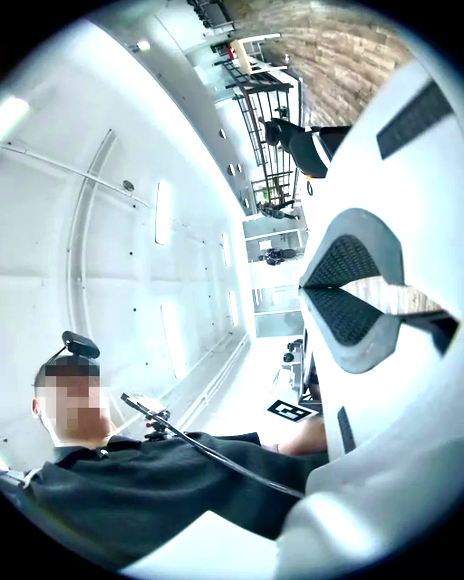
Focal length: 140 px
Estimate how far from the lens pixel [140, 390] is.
1.85 m.
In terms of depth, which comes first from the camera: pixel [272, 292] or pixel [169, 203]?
Pixel [169, 203].
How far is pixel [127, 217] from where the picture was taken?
2.07 m.
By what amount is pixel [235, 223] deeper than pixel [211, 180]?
2.34 m.
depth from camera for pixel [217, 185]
3.60 m.
